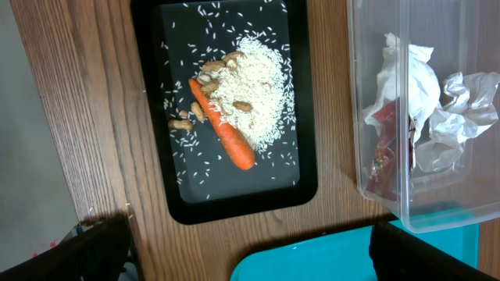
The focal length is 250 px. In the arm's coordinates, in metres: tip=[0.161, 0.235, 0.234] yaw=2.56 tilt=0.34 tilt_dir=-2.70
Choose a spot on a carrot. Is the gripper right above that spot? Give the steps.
Carrot: pixel (238, 149)
Where the gripper would land: (216, 137)
Error right in the picture ≈ 0.025 m
Error up in the picture ≈ -0.013 m
Picture right, in the arm's axes = (cos(yaw), sin(yaw)) = (cos(2.56), sin(2.56)) = (-0.836, 0.549)
Picture up, in the arm's axes = (-sin(yaw), cos(yaw)) = (-0.549, -0.836)
Move = error right × picture right + error up × picture up = 0.025 × (-0.836, 0.549) + (-0.013) × (-0.549, -0.836) = (-0.014, 0.025) m
Goal = tip + move = (0.161, 0.235) + (-0.014, 0.025) = (0.147, 0.260) m
Length of the move = √((-0.014)² + 0.025²) = 0.029 m
Lined up (within 0.02 m)? 0.029 ≥ 0.02, so no
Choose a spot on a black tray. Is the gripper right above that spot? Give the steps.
Black tray: pixel (237, 192)
Where the gripper would land: (216, 137)
Error right in the picture ≈ 0.027 m
Error up in the picture ≈ -0.077 m
Picture right, in the arm's axes = (cos(yaw), sin(yaw)) = (cos(2.56), sin(2.56)) = (-0.836, 0.549)
Picture up, in the arm's axes = (-sin(yaw), cos(yaw)) = (-0.549, -0.836)
Move = error right × picture right + error up × picture up = 0.027 × (-0.836, 0.549) + (-0.077) × (-0.549, -0.836) = (0.020, 0.079) m
Goal = tip + move = (0.161, 0.235) + (0.020, 0.079) = (0.181, 0.314) m
Length of the move = √(0.020² + 0.079²) = 0.081 m
Lined up (within 0.02 m)? 0.081 ≥ 0.02, so no
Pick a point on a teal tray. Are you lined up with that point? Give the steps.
Teal tray: pixel (329, 257)
Where the gripper would land: (216, 137)
Error right in the picture ≈ 0.171 m
Error up in the picture ≈ -0.193 m
Picture right, in the arm's axes = (cos(yaw), sin(yaw)) = (cos(2.56), sin(2.56)) = (-0.836, 0.549)
Picture up, in the arm's axes = (-sin(yaw), cos(yaw)) = (-0.549, -0.836)
Move = error right × picture right + error up × picture up = 0.171 × (-0.836, 0.549) + (-0.193) × (-0.549, -0.836) = (-0.037, 0.255) m
Goal = tip + move = (0.161, 0.235) + (-0.037, 0.255) = (0.124, 0.490) m
Length of the move = √((-0.037)² + 0.255²) = 0.258 m
Lined up (within 0.02 m)? 0.258 ≥ 0.02, so no
